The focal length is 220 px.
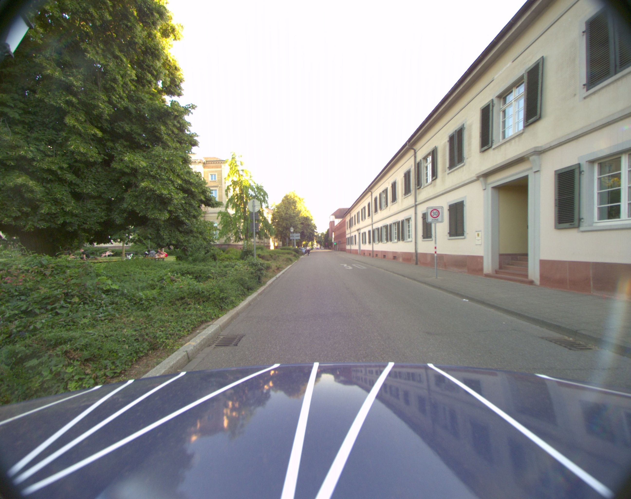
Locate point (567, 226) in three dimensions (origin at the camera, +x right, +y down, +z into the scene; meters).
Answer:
(6.69, -0.69, 5.91)

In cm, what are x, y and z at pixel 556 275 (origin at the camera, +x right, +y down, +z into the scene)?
(671, 66, 619)

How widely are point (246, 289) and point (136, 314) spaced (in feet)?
9.87

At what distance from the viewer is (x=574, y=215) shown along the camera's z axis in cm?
571

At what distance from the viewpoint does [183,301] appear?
4680mm

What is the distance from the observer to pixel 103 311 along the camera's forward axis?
3.76 meters

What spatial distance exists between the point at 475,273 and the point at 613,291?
4.41m

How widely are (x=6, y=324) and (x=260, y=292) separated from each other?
5581mm

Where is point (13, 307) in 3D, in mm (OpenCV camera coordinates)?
(-4190, 764, 3058)

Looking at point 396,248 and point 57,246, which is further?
point 396,248

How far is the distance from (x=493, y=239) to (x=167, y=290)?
11.0 m

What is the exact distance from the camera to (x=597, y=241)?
5295mm

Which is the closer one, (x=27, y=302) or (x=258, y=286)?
(x=27, y=302)

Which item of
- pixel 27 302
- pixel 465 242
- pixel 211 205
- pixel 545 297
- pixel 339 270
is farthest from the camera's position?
pixel 339 270

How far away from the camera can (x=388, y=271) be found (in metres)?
13.5

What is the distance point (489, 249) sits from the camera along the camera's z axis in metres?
8.59

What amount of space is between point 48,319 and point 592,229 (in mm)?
10689

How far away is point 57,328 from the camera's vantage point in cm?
303

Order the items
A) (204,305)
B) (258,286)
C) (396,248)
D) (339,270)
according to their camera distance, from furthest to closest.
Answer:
1. (396,248)
2. (339,270)
3. (258,286)
4. (204,305)

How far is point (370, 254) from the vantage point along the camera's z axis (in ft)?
92.6

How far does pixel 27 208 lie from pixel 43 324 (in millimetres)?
6241

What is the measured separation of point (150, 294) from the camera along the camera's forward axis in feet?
17.3

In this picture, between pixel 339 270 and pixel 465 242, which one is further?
pixel 339 270
